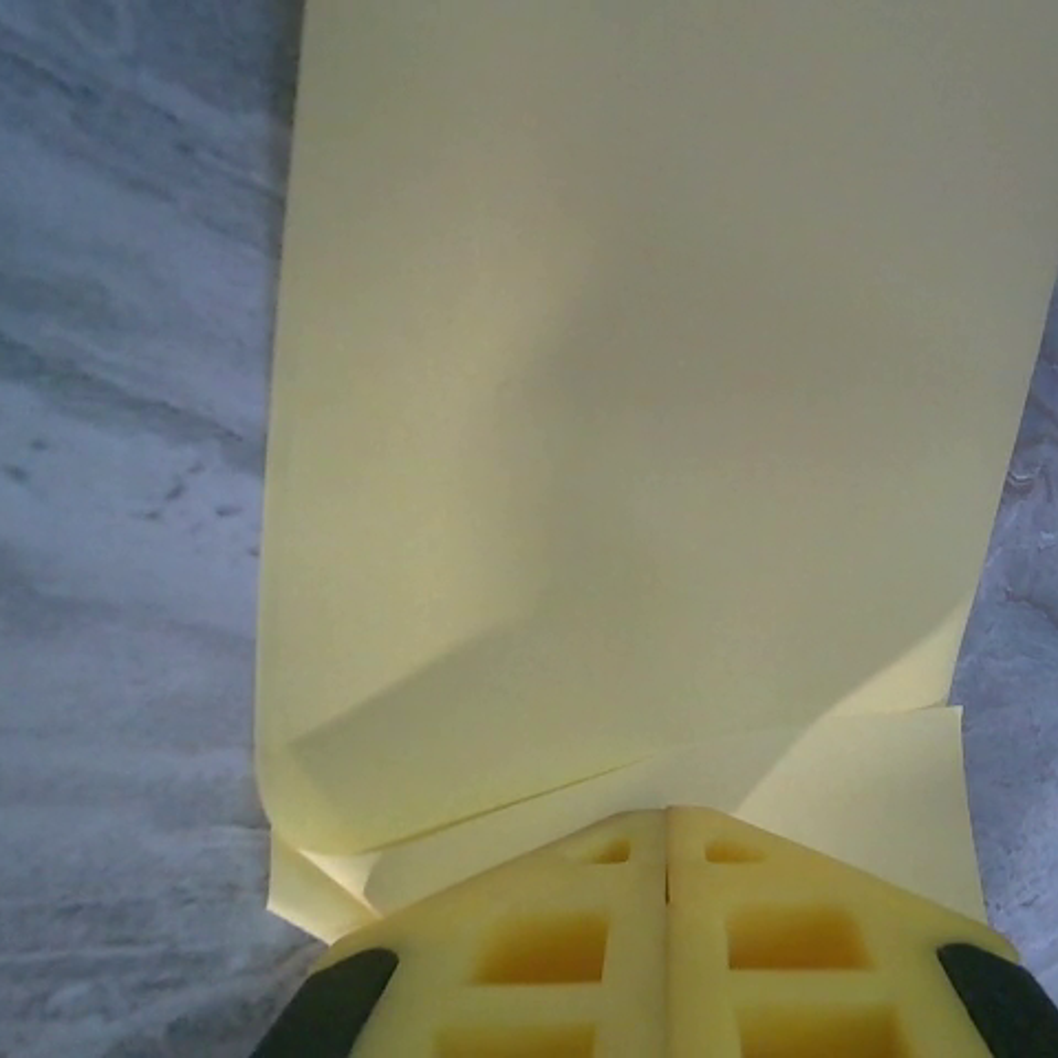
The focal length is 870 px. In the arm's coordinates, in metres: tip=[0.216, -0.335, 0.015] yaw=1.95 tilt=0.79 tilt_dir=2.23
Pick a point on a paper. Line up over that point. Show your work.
Paper: at (666, 292)
Going straight down, the gripper lands at: (648, 850)
Error right in the picture ≈ 0.003 m
Error up in the picture ≈ 0.058 m
Picture right, in the arm's axes = (cos(yaw), sin(yaw)) = (cos(1.95), sin(1.95)) = (-0.370, 0.929)
Picture up, in the arm's axes = (-sin(yaw), cos(yaw)) = (-0.929, -0.370)
Move = error right * picture right + error up * picture up = 0.003 * (-0.370, 0.929) + 0.058 * (-0.929, -0.370) = (-0.055, -0.019) m
Target = tip + move = (0.216, -0.335) + (-0.055, -0.019) = (0.161, -0.354) m
Length of the move = sqrt((-0.055)^2 + (-0.019)^2) = 0.058 m
Lined up already (within 0.02 m)? 0.058 >= 0.02, so no
